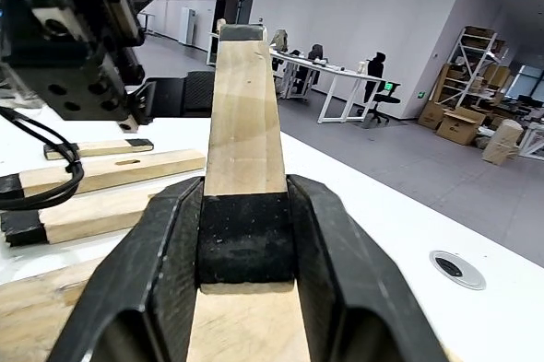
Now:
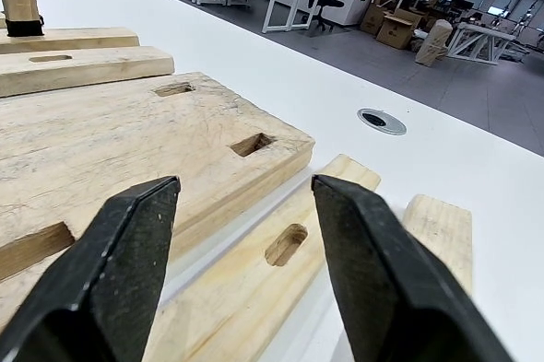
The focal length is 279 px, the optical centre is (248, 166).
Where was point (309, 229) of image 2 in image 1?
out of view
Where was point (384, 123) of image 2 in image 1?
[460, 273]
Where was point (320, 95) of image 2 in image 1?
[387, 229]
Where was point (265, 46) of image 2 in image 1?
[329, 167]
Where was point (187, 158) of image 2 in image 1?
[272, 326]
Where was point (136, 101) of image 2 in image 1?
hidden
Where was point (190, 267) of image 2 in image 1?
out of view
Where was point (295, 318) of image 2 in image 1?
out of view
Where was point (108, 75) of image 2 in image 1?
hidden
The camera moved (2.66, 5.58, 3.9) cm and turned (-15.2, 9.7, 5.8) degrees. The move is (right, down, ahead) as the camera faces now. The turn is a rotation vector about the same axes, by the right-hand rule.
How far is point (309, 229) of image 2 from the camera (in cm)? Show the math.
Match in image 1: out of view, so can't triangulate
Depth ≈ 14.7 cm
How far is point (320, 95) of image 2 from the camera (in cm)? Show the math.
Match in image 1: (387, 229)
Lens distortion: small
With the camera's turn undone = (387, 229) rotated by (15.2, -9.7, -5.8) degrees = (332, 141)
Disparity in y = 141 − 95 = 46 px
Pixels from centre = 141 − 166 = -25 px
Depth = (focal length × move down − pixels from centre × move ahead) ÷ disparity = (279 × 5.58 − (-25) × 3.9) ÷ 46 = (1556.82 − (-97.5)) ÷ 46 = 1654.32 ÷ 46 = 36.0 cm
